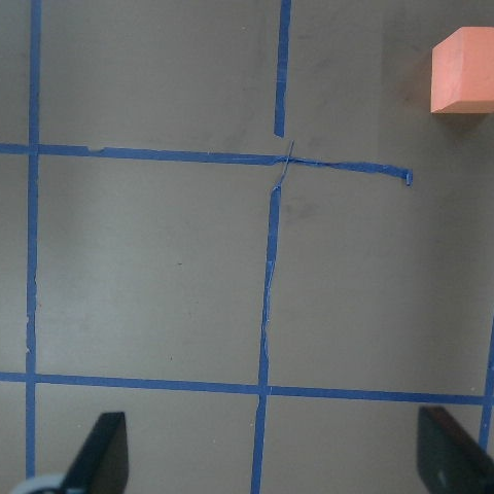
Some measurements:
Query: how much left or right till im lined up with the orange block @ (480, 61)
(in centimetres)
Result: 20 right
Query: how much further forward from the fingertips to the orange block @ (480, 61)
(in centimetres) Just the number.
Result: 27
